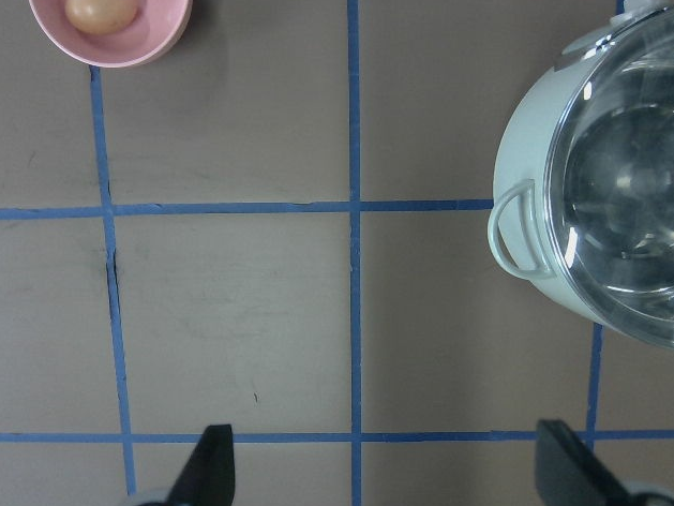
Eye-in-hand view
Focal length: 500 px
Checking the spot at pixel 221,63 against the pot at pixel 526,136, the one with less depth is the pot at pixel 526,136.
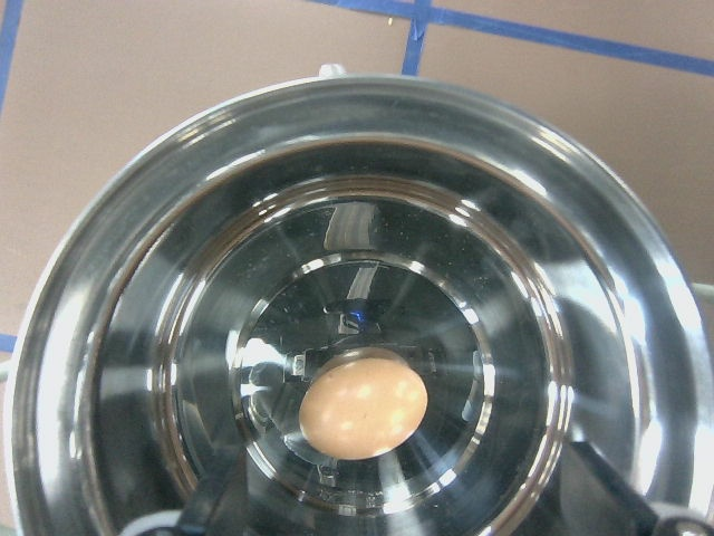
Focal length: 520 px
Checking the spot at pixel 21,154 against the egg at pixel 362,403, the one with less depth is the egg at pixel 362,403.
